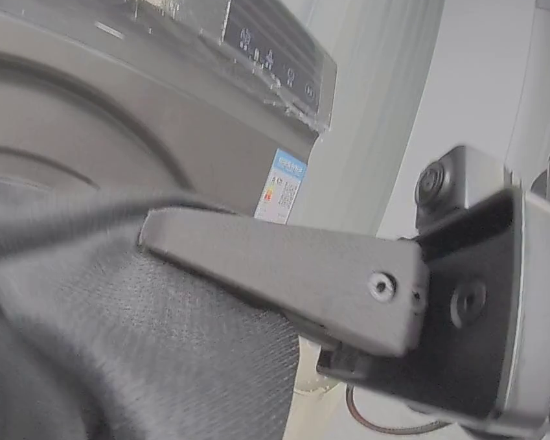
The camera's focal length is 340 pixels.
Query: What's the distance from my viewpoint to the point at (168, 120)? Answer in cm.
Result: roughly 22.7 cm
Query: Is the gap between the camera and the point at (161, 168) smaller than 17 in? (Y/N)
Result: Y
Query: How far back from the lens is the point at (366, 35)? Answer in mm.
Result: roughly 1496 mm
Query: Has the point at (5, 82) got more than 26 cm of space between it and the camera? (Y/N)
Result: N
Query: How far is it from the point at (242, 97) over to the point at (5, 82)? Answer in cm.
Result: roughly 17.8 cm
